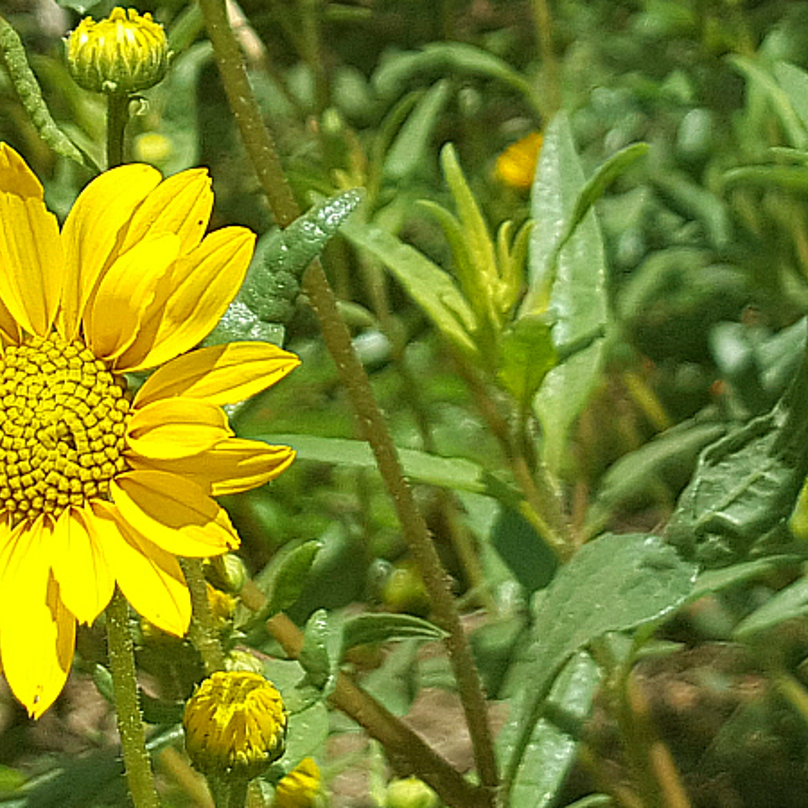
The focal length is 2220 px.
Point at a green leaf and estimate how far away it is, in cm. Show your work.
Position in the image: (566, 286)
Edges: (559, 465), (562, 114)
Span in the image = sqrt((562 - 559)^2 + (465 - 114)^2) = 351 px
Physical span: about 4.7 cm
Depth = focal length * physical span / span in the image = 2220 * 4.7 / 351 = 29.7 cm
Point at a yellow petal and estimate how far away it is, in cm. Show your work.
Position in the image: (33, 622)
Edges: (29, 523), (36, 717)
Span in the image = sqrt((36 - 29)^2 + (717 - 523)^2) = 194 px
Physical span: about 1.9 cm
Depth = focal length * physical span / span in the image = 2220 * 1.9 / 194 = 21.7 cm
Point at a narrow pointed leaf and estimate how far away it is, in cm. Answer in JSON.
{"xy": [760, 464], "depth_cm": 25.3}
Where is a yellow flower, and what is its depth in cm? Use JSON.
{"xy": [40, 415], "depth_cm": 22.4}
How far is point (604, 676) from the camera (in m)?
0.285
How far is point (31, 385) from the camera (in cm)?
22.6
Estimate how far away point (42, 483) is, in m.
0.223
